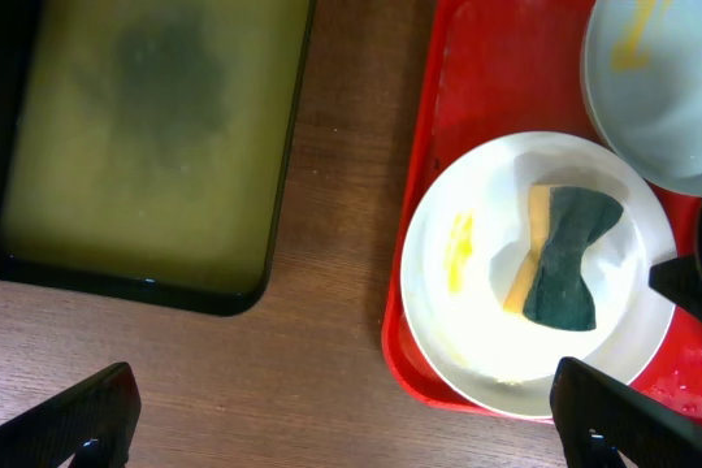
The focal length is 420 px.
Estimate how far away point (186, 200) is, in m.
0.277
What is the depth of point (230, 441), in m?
0.282
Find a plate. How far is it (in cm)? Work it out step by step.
Pixel: (493, 352)
Opposite edges: (410, 325), (665, 217)
Size in pixels = sqrt((665 - 410)**2 + (325 - 217)**2) = 277 px
Actual size ~ 18.6 cm
Distance = focal length * actual size / size in pixels = 420 * 18.6 / 277 = 28.2 cm
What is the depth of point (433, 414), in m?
0.291
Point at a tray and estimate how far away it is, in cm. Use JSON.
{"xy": [501, 86], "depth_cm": 29.4}
